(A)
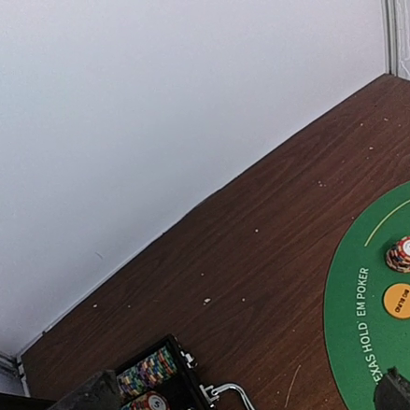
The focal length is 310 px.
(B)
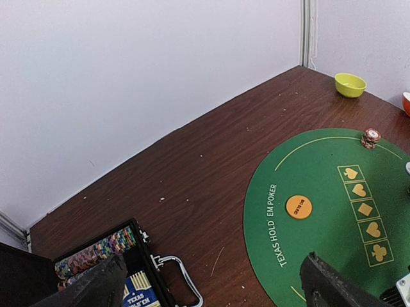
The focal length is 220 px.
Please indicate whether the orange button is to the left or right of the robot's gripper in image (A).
right
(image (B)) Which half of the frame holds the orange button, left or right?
right
